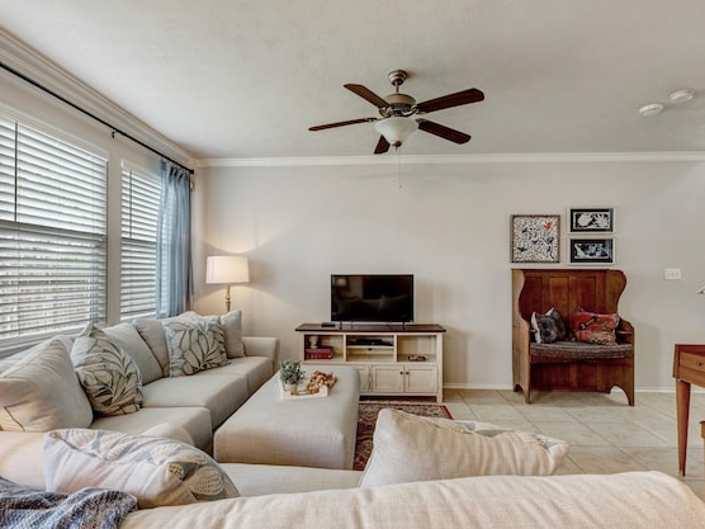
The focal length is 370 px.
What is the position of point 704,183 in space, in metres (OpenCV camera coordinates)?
(3.70, -0.85, 3.88)

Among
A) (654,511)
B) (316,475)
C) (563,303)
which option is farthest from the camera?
(563,303)

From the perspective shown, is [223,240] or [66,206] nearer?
[66,206]

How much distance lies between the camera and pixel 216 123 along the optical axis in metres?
3.11

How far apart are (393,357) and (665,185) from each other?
340cm

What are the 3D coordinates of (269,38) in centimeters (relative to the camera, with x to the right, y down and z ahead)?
(-45, -121, 197)

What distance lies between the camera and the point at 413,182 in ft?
13.2

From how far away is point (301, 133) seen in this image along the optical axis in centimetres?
333

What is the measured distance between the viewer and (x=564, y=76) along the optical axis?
2.36m

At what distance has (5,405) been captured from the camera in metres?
1.37

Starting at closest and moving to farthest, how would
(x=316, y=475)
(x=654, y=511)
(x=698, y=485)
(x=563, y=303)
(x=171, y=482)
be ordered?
(x=654, y=511)
(x=171, y=482)
(x=316, y=475)
(x=698, y=485)
(x=563, y=303)

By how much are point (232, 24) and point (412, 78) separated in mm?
1097

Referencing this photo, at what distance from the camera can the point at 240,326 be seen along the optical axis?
3.38 metres

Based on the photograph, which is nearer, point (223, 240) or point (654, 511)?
point (654, 511)

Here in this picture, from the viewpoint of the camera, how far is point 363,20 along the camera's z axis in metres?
1.83

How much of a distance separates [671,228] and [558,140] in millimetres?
1669

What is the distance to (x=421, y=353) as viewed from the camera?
3.94 metres

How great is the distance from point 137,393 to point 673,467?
336 centimetres

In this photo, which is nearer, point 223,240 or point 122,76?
point 122,76

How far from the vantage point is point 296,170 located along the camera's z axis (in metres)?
4.10

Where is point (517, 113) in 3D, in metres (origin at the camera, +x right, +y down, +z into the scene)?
(1.31, -1.20, 2.92)

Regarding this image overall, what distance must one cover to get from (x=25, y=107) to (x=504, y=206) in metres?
4.03

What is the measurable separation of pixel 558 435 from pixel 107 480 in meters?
3.09
